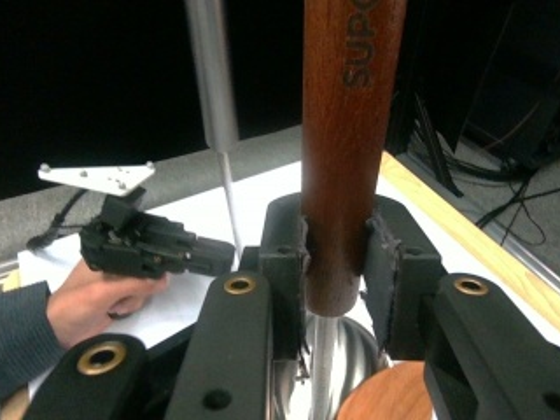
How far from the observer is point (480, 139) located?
1.62m

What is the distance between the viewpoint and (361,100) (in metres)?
0.07

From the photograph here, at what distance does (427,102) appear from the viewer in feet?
5.16

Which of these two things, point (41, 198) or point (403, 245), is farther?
point (41, 198)

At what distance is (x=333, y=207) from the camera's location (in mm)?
87

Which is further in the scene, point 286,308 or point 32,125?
point 32,125

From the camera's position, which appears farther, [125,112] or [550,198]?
[550,198]

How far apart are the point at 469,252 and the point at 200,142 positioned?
1.18m

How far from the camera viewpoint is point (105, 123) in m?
1.26

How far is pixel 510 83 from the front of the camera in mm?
1398

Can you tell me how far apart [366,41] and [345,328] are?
37.0 cm

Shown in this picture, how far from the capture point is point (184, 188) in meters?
1.46

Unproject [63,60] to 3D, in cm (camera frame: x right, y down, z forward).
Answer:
(-60.4, -42.0, 108.3)

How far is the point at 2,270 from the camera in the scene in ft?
4.27

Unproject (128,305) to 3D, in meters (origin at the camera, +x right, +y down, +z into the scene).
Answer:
(-0.155, 0.098, 0.396)

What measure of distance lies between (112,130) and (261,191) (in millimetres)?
920

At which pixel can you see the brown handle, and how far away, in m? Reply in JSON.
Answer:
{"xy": [352, 149], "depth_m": 0.079}

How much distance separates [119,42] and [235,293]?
1.25m
